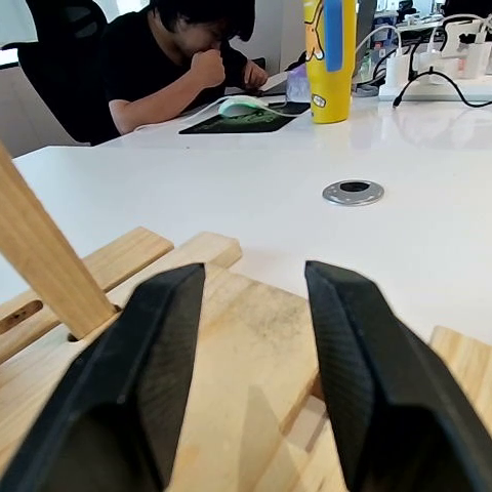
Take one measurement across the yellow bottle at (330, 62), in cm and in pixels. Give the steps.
Real size ≈ 7.7 cm
Endpoints: (306, 62), (354, 62)
Apparent size = 354 - 306 = 48 px
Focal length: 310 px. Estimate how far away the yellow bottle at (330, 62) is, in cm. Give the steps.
Depth = focal length × real size / apparent size = 310 × 7.7 / 48 = 49.7 cm
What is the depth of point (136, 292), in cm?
7.5
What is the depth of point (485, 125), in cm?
42.0
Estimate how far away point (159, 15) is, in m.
0.864
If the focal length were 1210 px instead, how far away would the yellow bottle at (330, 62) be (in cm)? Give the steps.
Depth = focal length × real size / apparent size = 1210 × 7.7 / 48 = 194.1 cm
